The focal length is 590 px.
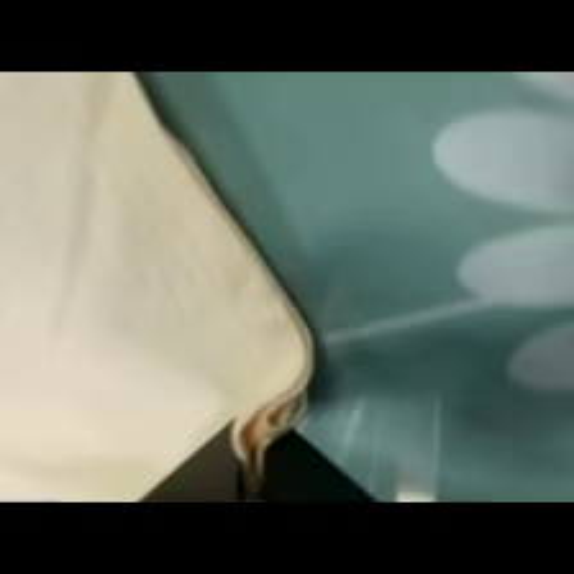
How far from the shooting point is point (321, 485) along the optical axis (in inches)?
5.41

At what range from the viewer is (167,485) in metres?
0.135
